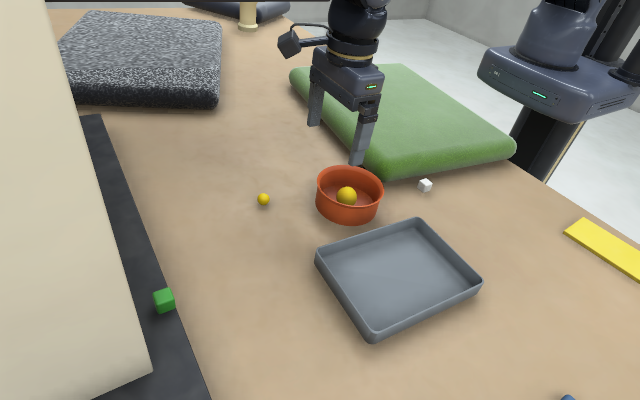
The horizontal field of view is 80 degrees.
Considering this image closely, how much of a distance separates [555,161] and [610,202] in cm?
151.3

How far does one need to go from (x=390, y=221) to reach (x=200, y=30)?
857 mm

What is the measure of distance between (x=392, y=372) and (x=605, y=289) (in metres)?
0.399

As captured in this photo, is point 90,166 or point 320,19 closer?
point 90,166

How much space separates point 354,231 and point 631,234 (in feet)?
7.196

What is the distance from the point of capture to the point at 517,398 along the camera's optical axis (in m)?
0.444

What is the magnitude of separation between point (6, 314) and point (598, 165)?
322.0 cm

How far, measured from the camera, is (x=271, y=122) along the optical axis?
2.831 feet

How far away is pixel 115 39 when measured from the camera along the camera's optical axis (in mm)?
983

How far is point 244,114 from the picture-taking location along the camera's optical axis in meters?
0.874

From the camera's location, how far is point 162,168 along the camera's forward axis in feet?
2.238

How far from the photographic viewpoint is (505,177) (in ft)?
2.680

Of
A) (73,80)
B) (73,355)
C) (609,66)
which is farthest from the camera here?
(609,66)

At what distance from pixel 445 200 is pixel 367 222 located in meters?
0.181

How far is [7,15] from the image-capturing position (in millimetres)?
162

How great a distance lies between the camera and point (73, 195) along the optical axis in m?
0.225

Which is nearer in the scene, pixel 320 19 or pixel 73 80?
pixel 73 80

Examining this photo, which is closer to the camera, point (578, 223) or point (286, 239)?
point (286, 239)

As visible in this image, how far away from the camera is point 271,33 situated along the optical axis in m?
1.351

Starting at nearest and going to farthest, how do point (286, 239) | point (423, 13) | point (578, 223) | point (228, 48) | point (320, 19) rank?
point (286, 239) → point (578, 223) → point (228, 48) → point (320, 19) → point (423, 13)

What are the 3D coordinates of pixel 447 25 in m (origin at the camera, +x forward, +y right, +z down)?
(5.015, 1.679, -2.298)

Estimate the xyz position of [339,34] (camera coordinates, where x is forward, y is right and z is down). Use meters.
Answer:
(0.475, 0.024, -0.206)

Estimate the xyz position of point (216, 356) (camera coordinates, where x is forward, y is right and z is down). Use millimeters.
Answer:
(434, -118, 178)
